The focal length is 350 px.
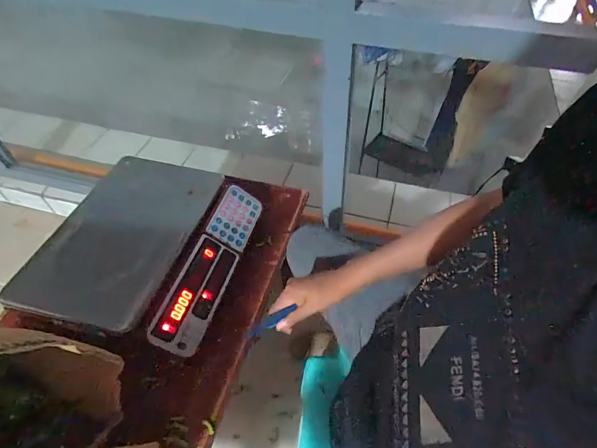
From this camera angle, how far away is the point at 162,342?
56.4cm

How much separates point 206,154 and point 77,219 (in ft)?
2.684

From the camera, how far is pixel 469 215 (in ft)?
1.473

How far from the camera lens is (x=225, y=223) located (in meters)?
0.703

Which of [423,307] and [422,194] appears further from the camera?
[422,194]

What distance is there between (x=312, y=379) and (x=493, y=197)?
409 millimetres

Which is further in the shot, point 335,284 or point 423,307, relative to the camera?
point 335,284

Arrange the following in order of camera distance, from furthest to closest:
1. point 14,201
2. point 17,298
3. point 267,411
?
1. point 14,201
2. point 267,411
3. point 17,298

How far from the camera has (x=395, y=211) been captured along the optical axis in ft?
4.250

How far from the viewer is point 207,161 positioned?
4.760 feet

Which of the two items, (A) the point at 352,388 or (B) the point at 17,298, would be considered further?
(B) the point at 17,298

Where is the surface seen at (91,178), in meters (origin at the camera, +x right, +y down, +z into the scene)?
(-0.732, -0.163, 1.324)

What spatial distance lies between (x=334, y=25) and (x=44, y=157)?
3.782 feet

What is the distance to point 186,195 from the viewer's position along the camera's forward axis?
724 mm

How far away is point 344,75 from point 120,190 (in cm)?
64.0

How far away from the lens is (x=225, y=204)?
722 millimetres

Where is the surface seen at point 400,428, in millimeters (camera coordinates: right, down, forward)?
(73, 145, 247)

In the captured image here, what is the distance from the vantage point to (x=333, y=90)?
1.174 m

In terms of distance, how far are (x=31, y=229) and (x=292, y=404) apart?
1.201m

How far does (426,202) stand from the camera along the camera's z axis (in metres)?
1.297

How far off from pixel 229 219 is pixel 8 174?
1080 millimetres

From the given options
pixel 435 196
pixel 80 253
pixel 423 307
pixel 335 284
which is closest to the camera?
pixel 423 307

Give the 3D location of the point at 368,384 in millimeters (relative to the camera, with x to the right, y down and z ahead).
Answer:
(81, 185, 405)
